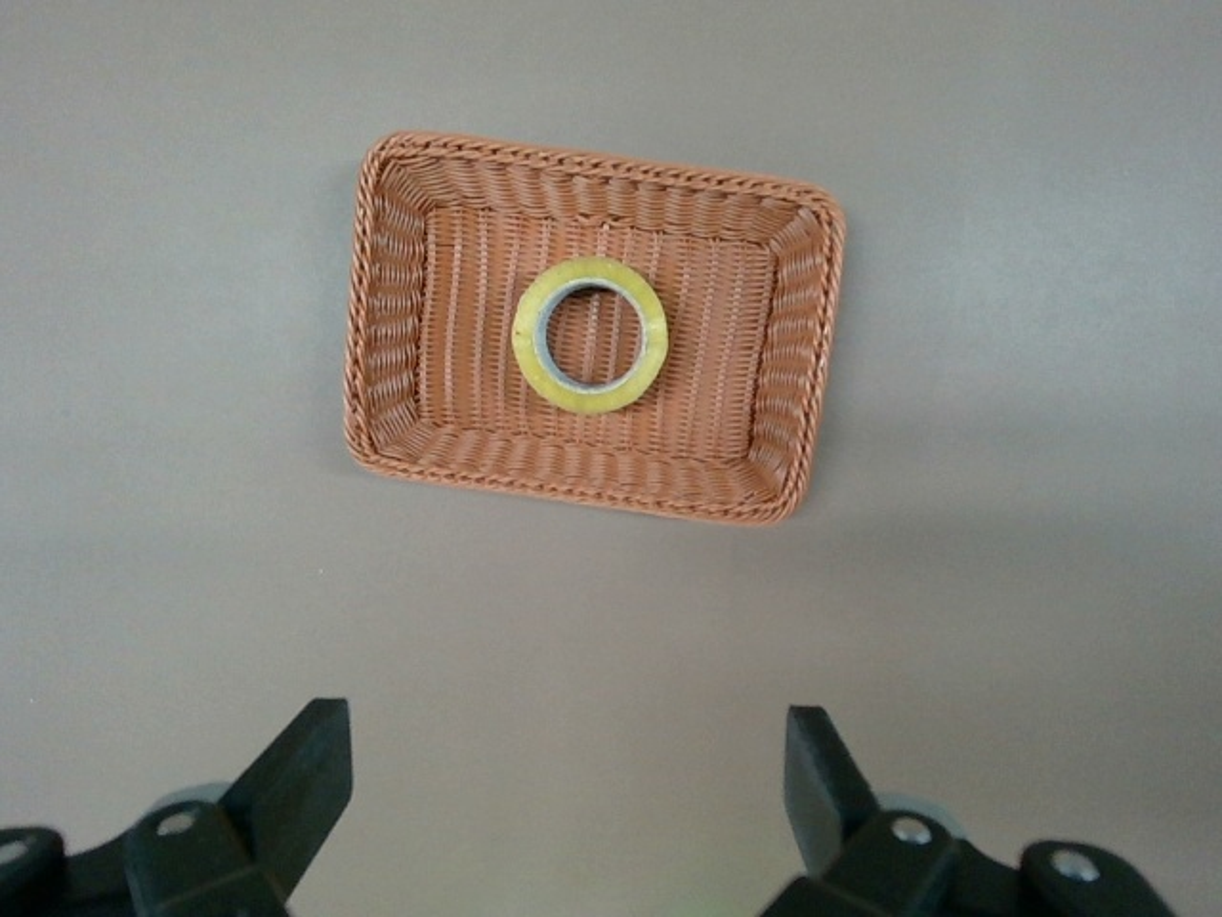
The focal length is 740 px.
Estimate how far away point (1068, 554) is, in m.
0.606
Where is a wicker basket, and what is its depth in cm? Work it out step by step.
Position in the image: (464, 218)
Edge pixels: (351, 297), (828, 361)
Span in pixels = sqrt((828 - 351)**2 + (361 - 297)**2) = 481 px
Actual span ~ 34.6 cm
Distance = focal length * actual span / span in pixels = 740 * 34.6 / 481 = 53.2 cm
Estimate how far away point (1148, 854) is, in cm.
64.6
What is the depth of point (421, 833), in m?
0.663
